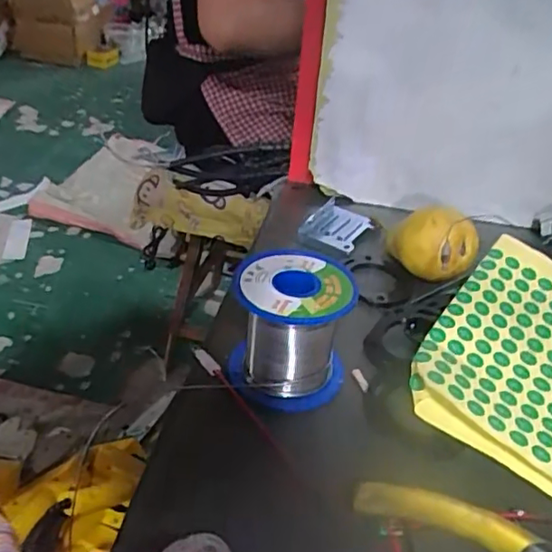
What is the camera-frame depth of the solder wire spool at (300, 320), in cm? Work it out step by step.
Opposite edges: (292, 249), (292, 412)
Real span parallel to the image plane ≈ 9.0 cm
Span in pixels = 412 − 249 = 163 px
Focal length ≈ 580 px
Distance = focal length × real span / span in pixels = 580 × 9.0 / 163 = 32.0 cm
